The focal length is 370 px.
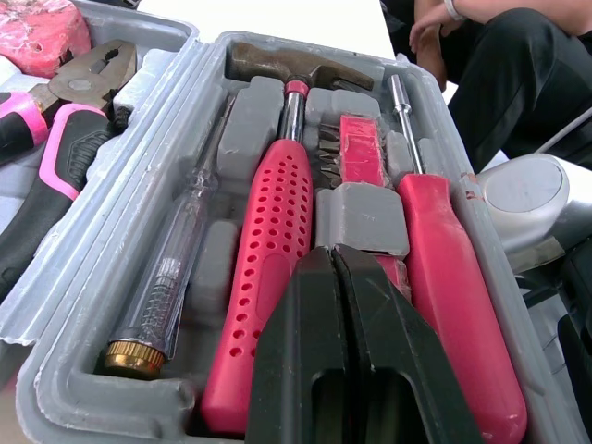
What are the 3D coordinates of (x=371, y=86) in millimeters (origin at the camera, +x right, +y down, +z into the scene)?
(37, -70, 185)

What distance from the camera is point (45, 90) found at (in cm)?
12.9

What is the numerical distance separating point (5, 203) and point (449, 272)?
0.12 meters

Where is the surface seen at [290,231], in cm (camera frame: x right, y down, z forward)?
(-0.2, 0.2, 10.6)

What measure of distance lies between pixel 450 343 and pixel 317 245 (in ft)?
0.14

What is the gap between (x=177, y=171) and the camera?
120 mm

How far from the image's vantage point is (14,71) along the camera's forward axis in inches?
5.30

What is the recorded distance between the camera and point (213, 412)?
7.3cm

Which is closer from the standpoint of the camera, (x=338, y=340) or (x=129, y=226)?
(x=338, y=340)

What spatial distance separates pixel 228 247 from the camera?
0.11 m

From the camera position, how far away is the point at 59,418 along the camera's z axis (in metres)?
0.07

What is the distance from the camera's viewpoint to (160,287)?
9.4cm

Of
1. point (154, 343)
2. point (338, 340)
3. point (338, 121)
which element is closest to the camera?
point (338, 340)

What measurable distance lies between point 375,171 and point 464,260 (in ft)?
0.15

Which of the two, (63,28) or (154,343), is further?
(63,28)

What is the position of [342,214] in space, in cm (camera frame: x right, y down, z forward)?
(1.4, -0.3, 11.4)

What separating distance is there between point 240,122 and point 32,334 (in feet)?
0.31

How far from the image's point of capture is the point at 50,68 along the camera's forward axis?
146mm

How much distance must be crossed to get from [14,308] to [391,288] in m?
0.08

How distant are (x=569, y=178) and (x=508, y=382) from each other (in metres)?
0.23

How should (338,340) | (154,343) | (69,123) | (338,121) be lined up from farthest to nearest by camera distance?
1. (338,121)
2. (69,123)
3. (154,343)
4. (338,340)

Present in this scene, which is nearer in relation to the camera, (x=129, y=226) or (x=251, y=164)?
(x=129, y=226)

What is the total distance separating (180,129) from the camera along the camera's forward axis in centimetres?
12.9
